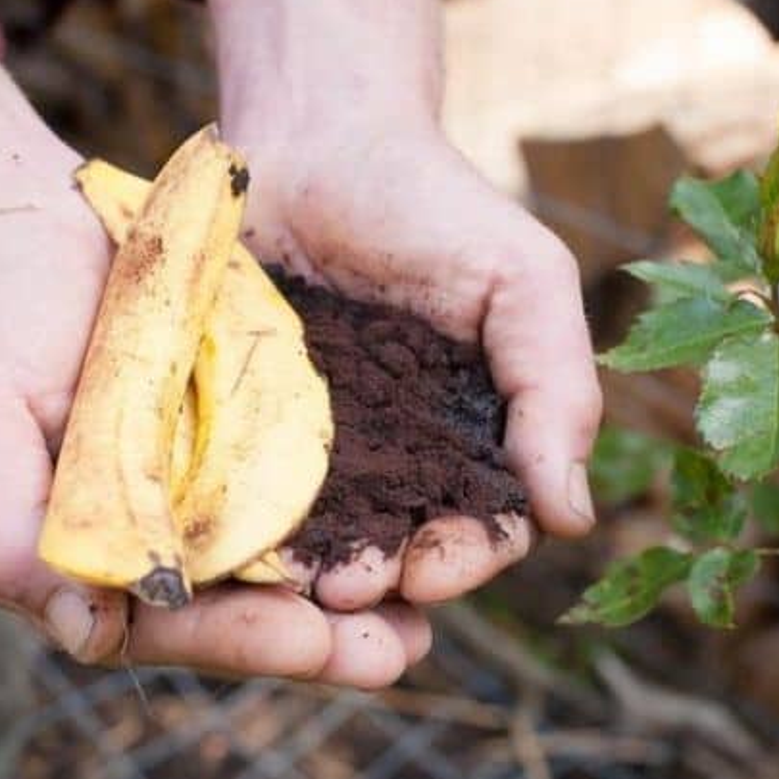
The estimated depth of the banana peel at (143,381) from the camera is 31 inches.
